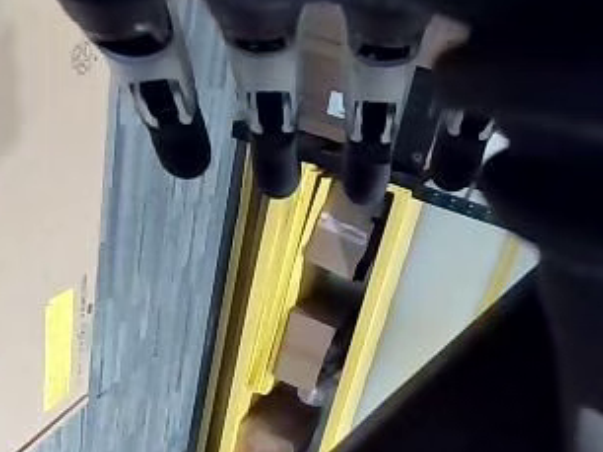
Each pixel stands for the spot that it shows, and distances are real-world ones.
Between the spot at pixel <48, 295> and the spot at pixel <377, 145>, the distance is 33.4 centimeters.
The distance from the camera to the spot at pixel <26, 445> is 49.1 centimeters.
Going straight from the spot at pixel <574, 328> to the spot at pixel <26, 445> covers 50.6 centimeters.
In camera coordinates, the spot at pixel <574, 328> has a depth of 9.5 centimeters.
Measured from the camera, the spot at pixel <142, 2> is 10.2 centimeters away.
